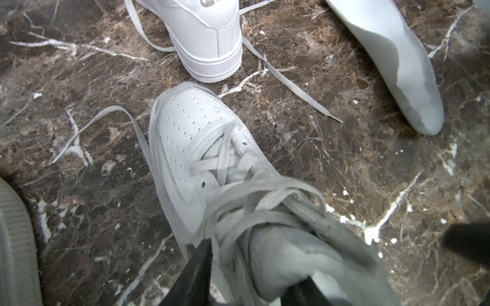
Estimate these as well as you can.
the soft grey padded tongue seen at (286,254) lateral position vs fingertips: 0.7 inches right
